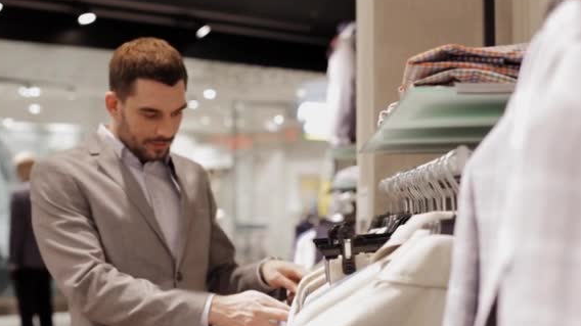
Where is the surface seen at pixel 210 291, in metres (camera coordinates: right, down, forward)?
(-0.24, 0.39, 2.34)

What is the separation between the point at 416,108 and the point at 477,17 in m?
1.06

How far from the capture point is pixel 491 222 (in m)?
0.87

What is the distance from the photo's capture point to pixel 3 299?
23.5 ft

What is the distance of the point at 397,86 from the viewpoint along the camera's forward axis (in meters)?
2.55

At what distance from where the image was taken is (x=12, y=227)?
5816 mm

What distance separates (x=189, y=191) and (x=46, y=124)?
5.22 meters

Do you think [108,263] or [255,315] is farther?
[108,263]

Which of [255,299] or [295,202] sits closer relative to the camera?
[255,299]

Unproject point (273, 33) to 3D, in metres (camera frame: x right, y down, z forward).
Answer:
(-0.14, -1.09, 6.52)

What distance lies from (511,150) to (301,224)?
3.81 metres

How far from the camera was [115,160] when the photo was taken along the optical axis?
211cm

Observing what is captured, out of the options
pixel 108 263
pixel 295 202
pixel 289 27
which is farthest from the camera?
pixel 295 202

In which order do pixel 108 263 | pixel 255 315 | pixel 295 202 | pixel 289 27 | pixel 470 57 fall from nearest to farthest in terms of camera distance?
pixel 470 57
pixel 255 315
pixel 108 263
pixel 289 27
pixel 295 202

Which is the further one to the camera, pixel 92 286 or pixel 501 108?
pixel 92 286

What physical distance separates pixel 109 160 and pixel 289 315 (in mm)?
762

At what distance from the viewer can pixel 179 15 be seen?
5.99 metres

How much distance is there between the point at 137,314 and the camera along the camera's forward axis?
1.85 meters

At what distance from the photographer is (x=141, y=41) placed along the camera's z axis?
2.10m

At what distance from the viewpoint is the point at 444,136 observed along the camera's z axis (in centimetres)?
206

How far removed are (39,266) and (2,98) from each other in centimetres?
172

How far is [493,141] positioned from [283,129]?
721 cm

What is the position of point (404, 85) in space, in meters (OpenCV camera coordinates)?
(0.24, -0.16, 1.65)
